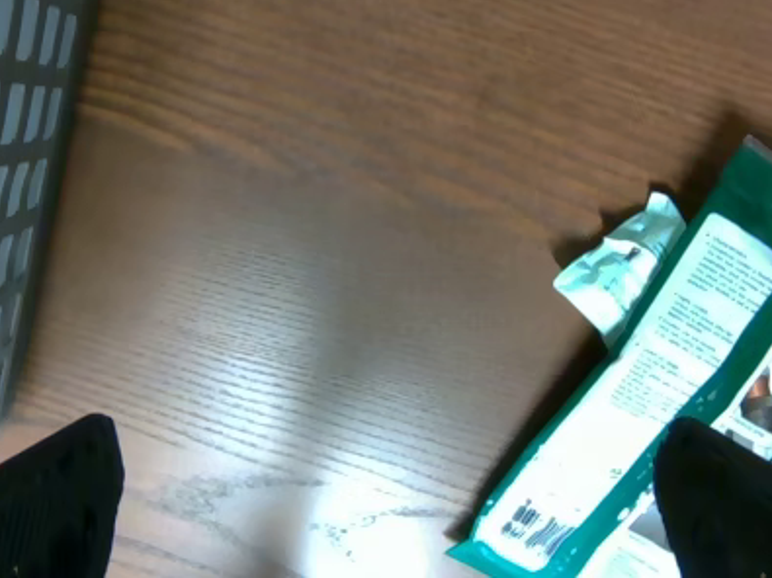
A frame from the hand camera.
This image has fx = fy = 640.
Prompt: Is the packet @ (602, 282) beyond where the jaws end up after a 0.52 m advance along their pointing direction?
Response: No.

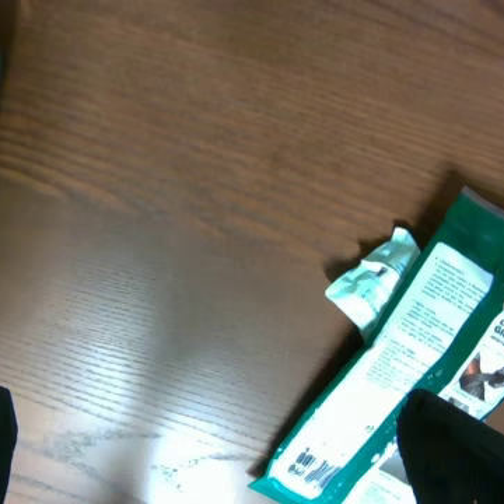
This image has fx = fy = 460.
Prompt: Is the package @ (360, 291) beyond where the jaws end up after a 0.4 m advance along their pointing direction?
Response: No.

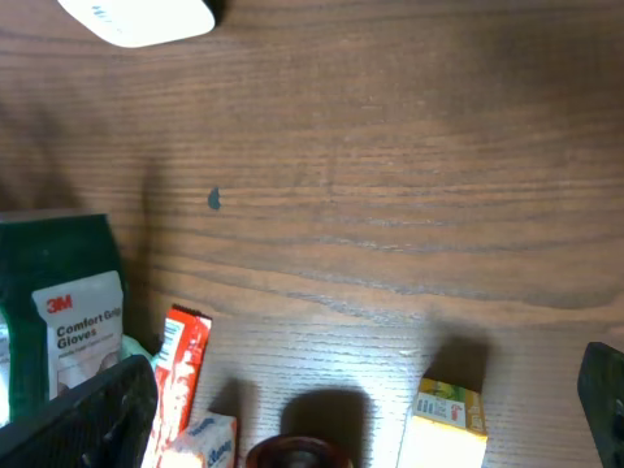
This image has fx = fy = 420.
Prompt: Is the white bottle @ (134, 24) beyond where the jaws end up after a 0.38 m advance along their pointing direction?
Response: No.

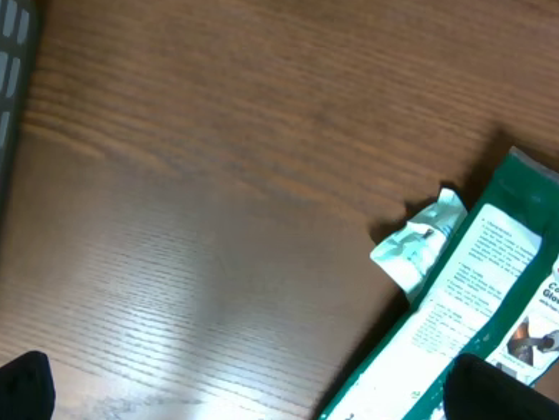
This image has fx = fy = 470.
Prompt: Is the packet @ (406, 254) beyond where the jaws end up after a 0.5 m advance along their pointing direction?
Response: No.

